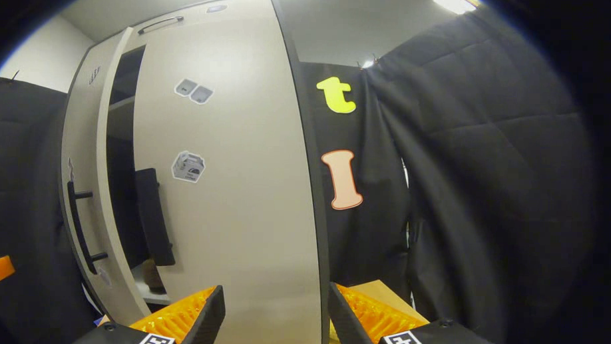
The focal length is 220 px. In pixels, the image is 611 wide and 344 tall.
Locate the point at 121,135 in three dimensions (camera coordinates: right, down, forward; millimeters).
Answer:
(-509, -144, 426)

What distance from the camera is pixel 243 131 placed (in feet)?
0.880

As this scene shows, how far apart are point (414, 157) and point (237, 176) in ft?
2.984

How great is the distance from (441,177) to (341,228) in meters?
0.553

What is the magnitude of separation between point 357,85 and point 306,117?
3.498 ft

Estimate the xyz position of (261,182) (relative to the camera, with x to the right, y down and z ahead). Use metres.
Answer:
(-0.057, 0.015, 0.274)

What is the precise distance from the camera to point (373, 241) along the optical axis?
0.998m

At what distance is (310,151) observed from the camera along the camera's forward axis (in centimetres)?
30.2

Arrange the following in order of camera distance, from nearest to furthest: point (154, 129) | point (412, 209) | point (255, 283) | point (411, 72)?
point (154, 129) < point (255, 283) < point (411, 72) < point (412, 209)

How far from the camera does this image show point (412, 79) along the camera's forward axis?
82.4 cm

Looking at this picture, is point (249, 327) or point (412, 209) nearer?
point (249, 327)

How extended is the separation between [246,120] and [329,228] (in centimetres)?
81.7

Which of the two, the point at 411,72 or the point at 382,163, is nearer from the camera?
the point at 411,72

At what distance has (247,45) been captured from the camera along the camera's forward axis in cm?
27.6

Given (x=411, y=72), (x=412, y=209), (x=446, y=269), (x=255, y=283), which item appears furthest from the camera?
(x=412, y=209)

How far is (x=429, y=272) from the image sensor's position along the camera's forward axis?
79.3 cm

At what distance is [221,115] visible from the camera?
25.9 cm

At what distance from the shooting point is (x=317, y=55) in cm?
119.8

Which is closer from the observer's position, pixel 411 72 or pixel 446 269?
pixel 446 269

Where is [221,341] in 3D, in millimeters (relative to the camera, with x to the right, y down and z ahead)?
(-134, 331, 234)

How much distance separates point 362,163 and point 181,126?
0.957 metres

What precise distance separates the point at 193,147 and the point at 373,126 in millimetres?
1043

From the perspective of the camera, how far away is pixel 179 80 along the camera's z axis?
0.239m
